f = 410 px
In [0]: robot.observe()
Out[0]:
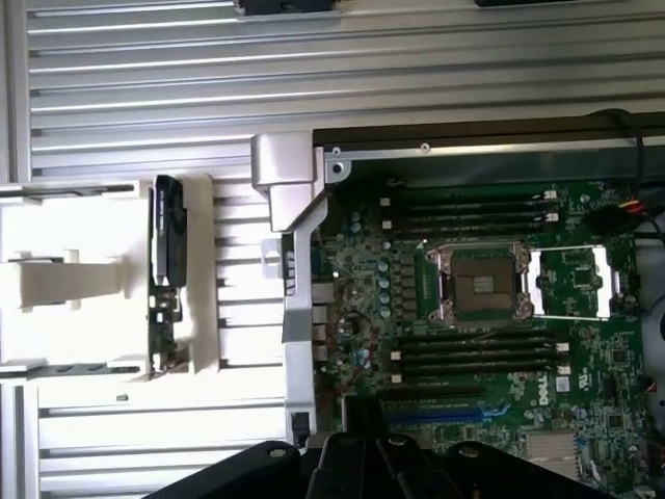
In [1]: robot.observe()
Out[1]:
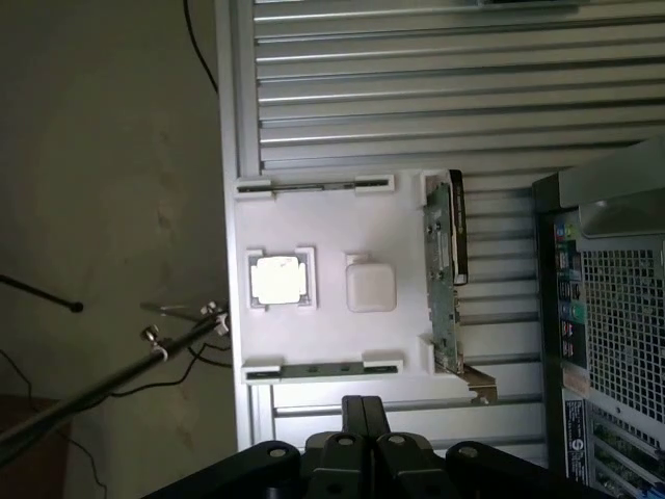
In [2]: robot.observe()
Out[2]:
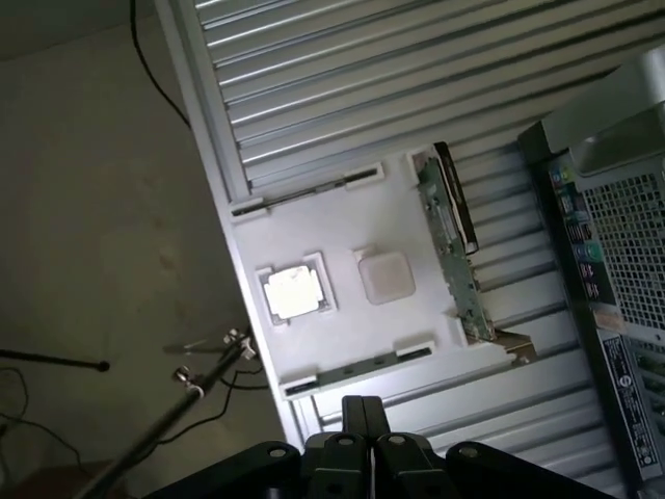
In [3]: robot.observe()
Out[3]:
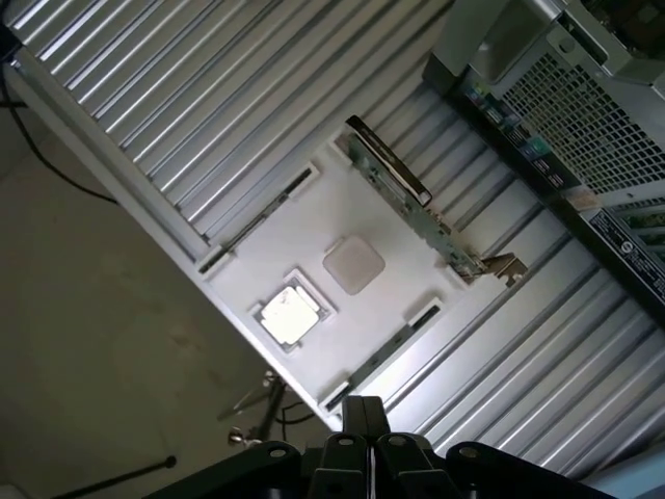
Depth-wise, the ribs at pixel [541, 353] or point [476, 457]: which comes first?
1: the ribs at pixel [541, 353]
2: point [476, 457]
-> 2
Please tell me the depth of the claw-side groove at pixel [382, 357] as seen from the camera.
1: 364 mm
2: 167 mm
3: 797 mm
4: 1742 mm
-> 1
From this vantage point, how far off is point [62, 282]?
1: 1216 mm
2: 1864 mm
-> 1
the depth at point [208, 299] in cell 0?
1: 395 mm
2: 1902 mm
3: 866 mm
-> 1
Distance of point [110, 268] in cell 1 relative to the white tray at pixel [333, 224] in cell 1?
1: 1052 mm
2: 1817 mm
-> 1
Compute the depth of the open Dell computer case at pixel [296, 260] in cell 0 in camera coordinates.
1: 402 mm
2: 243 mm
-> 2
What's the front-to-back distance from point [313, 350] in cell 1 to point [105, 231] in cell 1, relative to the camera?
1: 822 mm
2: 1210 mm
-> 1
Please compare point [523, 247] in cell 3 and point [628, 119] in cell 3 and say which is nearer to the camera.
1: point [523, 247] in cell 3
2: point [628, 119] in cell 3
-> 2
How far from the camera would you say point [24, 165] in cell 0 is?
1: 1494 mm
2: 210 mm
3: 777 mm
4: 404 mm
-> 4
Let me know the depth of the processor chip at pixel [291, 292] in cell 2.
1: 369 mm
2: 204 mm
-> 1
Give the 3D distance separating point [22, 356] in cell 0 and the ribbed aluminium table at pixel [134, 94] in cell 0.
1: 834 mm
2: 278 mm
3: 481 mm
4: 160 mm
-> 2
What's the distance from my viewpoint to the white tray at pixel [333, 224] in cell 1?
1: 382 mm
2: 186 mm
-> 1
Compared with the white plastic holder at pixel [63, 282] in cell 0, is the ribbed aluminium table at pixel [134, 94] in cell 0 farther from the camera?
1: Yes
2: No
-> 1
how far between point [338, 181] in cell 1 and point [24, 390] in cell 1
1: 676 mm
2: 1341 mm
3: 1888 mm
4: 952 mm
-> 2
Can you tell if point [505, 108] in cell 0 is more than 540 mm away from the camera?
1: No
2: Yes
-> 1
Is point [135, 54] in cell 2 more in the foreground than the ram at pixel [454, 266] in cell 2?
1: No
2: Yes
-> 1
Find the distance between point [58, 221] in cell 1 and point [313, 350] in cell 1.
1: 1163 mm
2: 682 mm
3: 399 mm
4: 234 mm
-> 1
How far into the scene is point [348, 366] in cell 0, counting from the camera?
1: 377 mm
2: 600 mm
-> 1
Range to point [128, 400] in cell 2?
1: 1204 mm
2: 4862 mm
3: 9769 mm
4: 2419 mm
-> 1
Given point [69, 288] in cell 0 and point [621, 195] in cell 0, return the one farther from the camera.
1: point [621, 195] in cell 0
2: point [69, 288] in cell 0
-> 1
